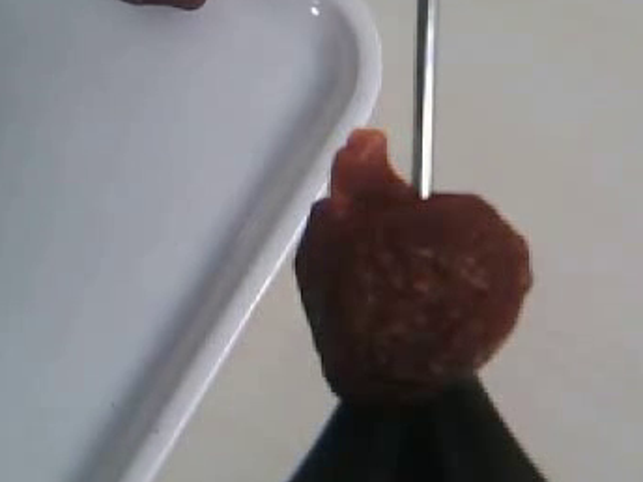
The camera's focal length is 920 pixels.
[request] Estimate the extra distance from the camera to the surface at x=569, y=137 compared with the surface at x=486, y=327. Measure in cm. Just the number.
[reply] 12.9
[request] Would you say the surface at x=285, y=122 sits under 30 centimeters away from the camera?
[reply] Yes
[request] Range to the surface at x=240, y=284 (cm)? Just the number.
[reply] 23.6
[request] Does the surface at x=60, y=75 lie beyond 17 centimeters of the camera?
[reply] Yes
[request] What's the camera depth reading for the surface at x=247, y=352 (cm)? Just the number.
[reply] 24.0
